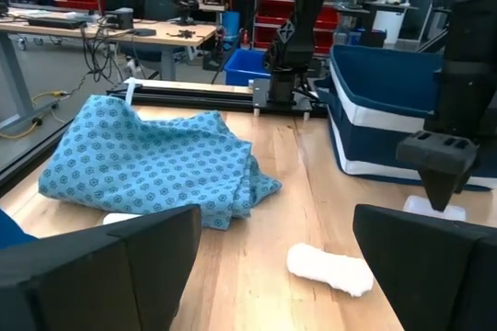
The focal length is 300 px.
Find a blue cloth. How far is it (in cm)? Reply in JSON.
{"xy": [133, 165], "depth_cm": 35.3}
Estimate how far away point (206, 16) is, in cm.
349.6
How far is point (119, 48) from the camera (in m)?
1.882
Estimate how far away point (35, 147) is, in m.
0.426
